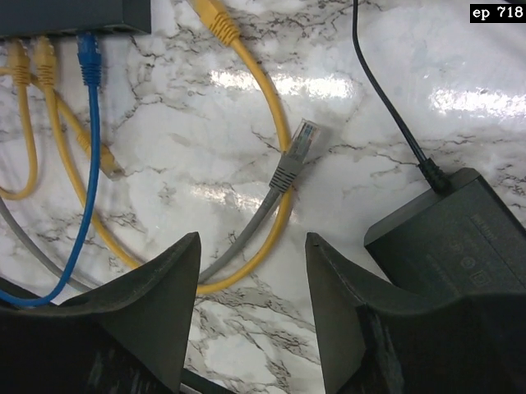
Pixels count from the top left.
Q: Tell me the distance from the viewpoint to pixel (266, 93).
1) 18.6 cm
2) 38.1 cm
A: 1)
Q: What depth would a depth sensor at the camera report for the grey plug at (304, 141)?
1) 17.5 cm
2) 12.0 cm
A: 1)
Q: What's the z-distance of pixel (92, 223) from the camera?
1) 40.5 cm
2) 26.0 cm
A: 2)
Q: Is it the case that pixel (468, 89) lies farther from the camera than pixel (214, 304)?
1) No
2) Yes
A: 1)
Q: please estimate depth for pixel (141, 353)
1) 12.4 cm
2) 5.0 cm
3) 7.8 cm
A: 3)
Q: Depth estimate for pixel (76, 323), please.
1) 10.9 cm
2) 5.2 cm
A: 2)
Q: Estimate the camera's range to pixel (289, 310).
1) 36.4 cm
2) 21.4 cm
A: 2)
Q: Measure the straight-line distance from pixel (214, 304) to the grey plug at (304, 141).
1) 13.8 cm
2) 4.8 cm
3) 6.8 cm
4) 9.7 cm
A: 1)
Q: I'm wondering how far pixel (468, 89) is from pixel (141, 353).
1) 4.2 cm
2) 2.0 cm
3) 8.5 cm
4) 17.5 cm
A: 4)
